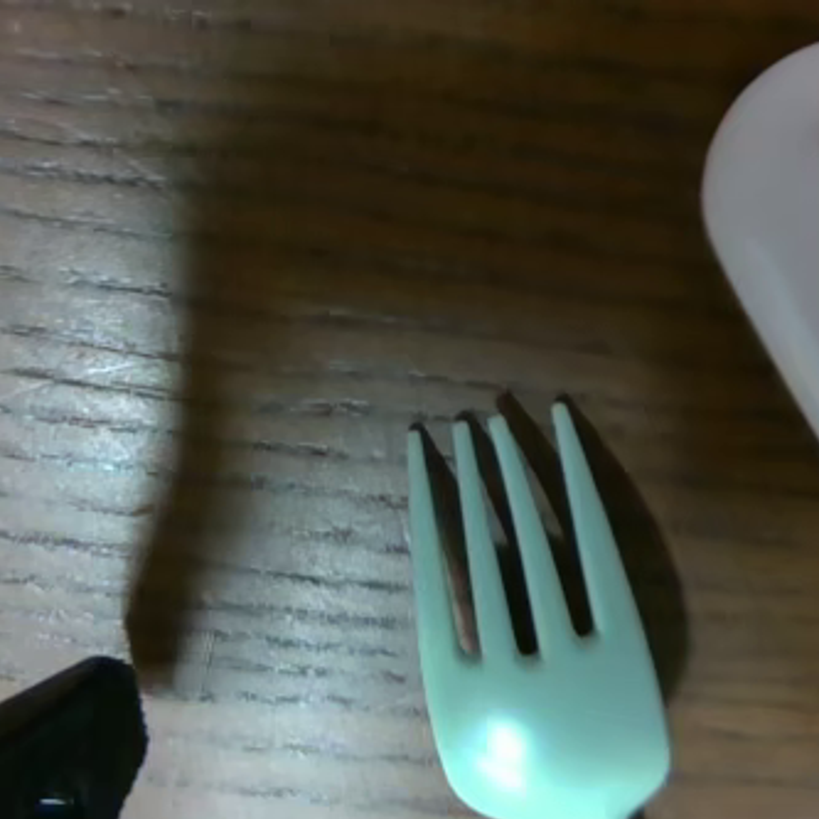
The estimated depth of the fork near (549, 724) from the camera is 8 centimetres.
